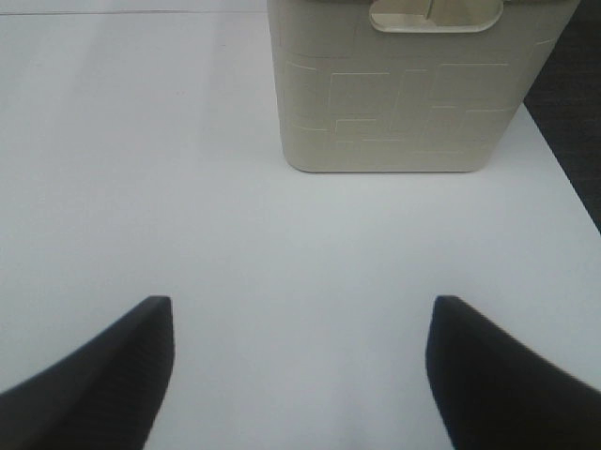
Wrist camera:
(1) What's the z-distance of point (392, 292) from the camera? Reply in plain English.
Solution: That's 391 mm.
(2) how about point (84, 80), is it farther than 280 mm from the camera
(Y/N)
Solution: Y
(3) Based on this photo, what's the distance between point (422, 126) and point (235, 95)? Reply in plain English.
Solution: That's roughly 238 mm.
(4) Give me the depth of point (45, 320). Reply in plain English.
Solution: That's 368 mm.
(5) In the actual world, point (392, 292) is how far from point (84, 80)? Reply in plain English.
Solution: They're about 429 mm apart.
(6) What depth would a depth sensor at the camera report for point (564, 307)? Reply in plain English.
Solution: I'd estimate 377 mm.
(7) Who's farther from the camera here, point (146, 427) or point (422, 126)? Reply in plain English.
Solution: Point (422, 126) is more distant.
(8) For this image, determine the depth of point (235, 95). Reply in plain English.
Solution: Depth: 548 mm.
